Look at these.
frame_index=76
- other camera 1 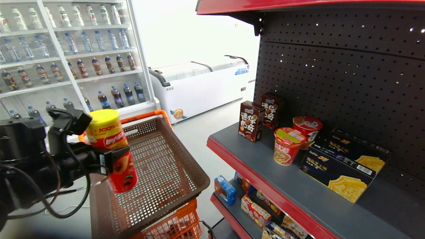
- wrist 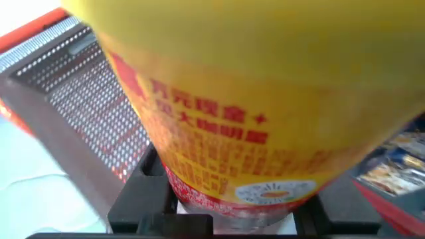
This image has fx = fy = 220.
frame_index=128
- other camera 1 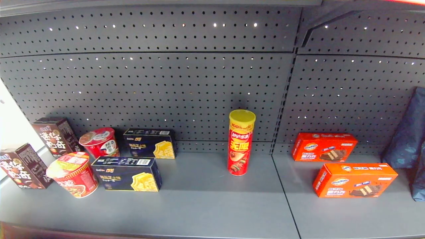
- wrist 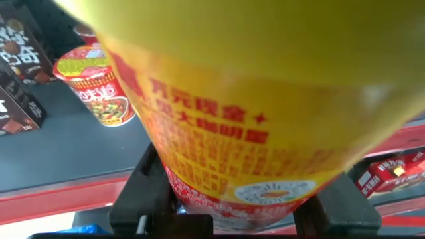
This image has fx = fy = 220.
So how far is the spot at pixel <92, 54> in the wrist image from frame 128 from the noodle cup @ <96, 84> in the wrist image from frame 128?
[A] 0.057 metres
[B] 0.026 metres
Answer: A
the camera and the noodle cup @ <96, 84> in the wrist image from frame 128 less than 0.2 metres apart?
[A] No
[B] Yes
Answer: A
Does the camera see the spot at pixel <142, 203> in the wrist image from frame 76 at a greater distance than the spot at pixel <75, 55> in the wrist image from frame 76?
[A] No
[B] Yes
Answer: A
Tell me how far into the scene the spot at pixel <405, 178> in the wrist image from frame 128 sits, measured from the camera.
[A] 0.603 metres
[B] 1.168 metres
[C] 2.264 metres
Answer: A
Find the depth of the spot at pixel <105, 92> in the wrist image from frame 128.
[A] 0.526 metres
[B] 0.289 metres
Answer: B
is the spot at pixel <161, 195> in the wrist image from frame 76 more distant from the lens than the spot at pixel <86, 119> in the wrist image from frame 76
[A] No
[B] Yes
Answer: A
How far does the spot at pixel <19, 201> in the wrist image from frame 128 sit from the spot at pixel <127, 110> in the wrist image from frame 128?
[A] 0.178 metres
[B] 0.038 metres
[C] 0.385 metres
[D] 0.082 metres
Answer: A
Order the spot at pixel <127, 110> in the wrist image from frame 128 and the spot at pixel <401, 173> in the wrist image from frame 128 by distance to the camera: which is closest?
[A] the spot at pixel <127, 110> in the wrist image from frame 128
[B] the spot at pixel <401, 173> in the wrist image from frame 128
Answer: A
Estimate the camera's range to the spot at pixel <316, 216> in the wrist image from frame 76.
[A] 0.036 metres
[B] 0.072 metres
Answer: B
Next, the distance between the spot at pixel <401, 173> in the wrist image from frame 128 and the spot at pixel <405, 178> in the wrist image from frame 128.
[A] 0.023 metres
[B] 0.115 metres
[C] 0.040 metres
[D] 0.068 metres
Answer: A
